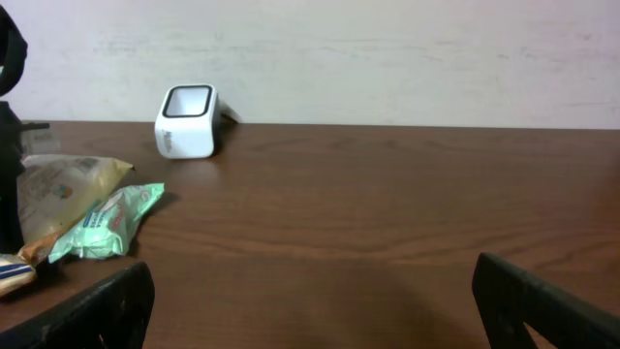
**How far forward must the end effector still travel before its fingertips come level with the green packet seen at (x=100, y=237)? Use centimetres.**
approx. 17.8 cm

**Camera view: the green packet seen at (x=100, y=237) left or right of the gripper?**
left

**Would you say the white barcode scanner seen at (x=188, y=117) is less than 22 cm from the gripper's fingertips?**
no

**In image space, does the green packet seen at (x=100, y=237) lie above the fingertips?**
yes

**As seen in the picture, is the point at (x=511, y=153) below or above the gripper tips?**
above

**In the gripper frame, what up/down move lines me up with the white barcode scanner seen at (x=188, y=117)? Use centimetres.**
5.0 cm down

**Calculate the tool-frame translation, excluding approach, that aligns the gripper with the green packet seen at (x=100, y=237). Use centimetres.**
20.3 cm left, then 11.2 cm down

